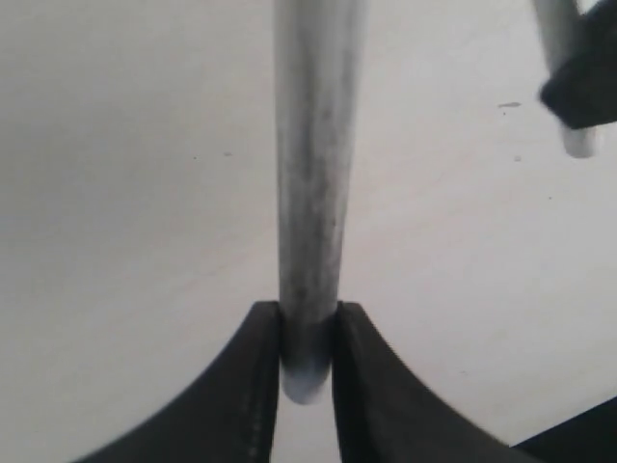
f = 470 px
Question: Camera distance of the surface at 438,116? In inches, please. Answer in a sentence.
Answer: The distance from the camera to the surface at 438,116 is 10.6 inches.

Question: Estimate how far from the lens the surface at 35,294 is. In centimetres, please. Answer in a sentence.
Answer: The camera is separated from the surface at 35,294 by 25.3 centimetres.

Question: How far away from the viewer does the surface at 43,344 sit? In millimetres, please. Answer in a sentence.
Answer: The surface at 43,344 has a depth from the camera of 258 millimetres.

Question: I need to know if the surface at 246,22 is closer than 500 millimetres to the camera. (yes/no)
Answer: Yes

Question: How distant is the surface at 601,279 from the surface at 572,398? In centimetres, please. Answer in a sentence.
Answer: Measured point to point, the surface at 572,398 and the surface at 601,279 are 8.4 centimetres apart.

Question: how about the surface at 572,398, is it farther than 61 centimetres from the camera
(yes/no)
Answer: No

